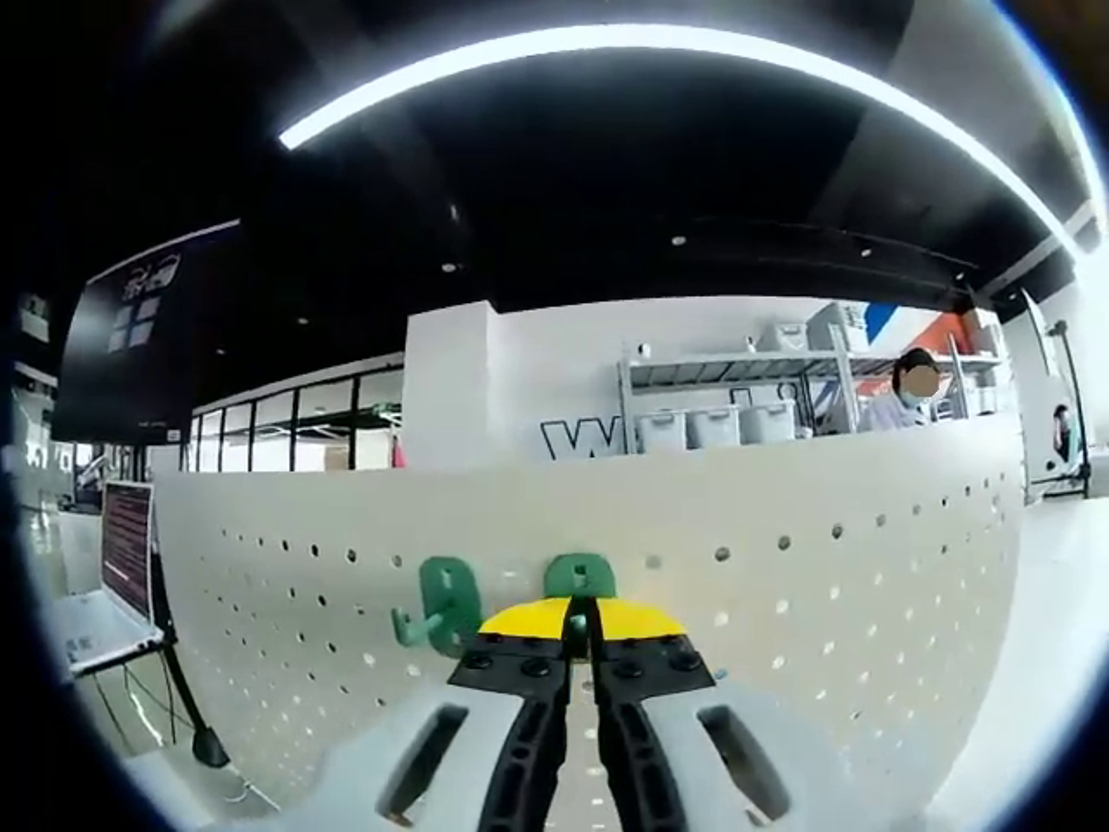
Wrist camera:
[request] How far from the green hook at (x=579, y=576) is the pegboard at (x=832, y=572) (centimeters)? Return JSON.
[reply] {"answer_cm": 10.1}
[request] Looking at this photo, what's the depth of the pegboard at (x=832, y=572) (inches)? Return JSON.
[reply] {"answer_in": 4.4}
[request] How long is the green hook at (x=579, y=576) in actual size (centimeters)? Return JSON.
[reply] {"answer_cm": 2.4}
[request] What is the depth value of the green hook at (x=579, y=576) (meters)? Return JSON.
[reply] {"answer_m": 0.121}
